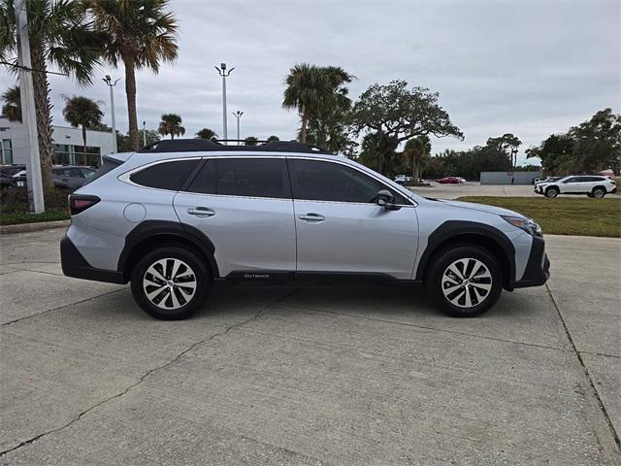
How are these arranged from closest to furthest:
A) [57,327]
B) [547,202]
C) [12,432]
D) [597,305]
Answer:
[12,432]
[57,327]
[597,305]
[547,202]

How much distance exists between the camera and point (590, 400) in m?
3.12

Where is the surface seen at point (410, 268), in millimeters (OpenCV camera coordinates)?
(1016, 358, 4645)

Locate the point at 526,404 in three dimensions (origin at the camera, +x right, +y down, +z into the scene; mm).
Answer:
(1444, 1145, 3070)

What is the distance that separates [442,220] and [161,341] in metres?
2.92

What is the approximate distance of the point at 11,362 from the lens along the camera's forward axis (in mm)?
3650

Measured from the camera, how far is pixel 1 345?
4.00m

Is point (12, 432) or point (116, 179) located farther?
point (116, 179)

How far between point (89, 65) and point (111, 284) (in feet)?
36.3

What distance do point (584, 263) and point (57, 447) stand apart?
789 centimetres

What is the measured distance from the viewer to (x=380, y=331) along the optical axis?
435 cm

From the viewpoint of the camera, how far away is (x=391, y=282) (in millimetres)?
4684

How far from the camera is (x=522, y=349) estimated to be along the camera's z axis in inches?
156

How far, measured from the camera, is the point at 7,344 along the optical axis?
4016mm

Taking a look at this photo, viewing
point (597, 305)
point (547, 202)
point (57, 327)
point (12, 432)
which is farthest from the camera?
point (547, 202)

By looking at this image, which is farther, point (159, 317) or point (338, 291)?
point (338, 291)

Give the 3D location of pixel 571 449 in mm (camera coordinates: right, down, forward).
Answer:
(1474, 1222, 2588)

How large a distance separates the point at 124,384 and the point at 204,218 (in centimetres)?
176

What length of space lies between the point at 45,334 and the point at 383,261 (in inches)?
130

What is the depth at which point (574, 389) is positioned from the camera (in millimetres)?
3266

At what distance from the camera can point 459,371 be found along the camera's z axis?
353 centimetres

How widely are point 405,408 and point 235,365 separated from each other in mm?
1353
